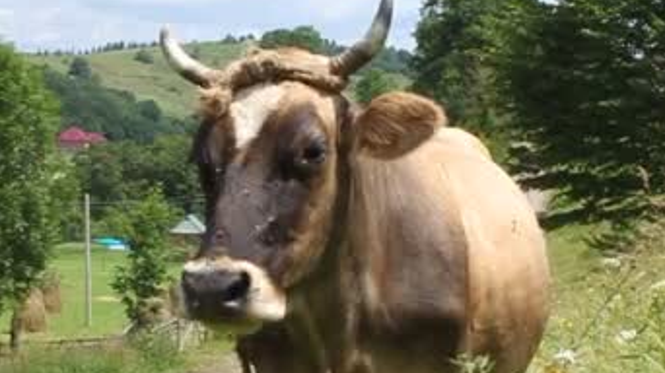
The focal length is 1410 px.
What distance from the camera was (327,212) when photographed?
433cm

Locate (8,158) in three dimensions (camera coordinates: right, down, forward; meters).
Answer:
(-7.81, -0.68, 33.68)

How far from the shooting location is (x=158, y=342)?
105ft

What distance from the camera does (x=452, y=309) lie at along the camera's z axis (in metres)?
4.67

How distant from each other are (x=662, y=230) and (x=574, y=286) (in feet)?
23.6

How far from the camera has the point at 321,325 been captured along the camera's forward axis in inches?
175

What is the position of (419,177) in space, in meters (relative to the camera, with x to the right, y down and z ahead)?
(0.31, -0.03, 5.06)

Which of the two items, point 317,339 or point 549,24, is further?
point 549,24

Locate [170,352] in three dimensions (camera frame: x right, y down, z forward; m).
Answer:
(-3.70, 3.79, 31.87)

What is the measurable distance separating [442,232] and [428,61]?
55259mm

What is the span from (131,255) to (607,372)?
38305 mm

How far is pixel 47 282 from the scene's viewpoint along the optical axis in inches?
1431

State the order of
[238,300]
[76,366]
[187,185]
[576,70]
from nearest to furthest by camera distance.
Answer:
1. [238,300]
2. [576,70]
3. [76,366]
4. [187,185]

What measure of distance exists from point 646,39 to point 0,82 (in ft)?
54.6

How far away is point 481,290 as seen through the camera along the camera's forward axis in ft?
16.7

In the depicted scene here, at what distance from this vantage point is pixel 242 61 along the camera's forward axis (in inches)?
176

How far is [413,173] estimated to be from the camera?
16.5 ft

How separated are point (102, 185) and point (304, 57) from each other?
228 feet

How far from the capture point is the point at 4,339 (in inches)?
1904

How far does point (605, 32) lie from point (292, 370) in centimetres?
2014

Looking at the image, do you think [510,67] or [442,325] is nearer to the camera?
[442,325]

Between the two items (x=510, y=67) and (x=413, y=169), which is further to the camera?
(x=510, y=67)

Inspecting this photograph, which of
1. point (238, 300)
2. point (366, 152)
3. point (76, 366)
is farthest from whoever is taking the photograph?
point (76, 366)
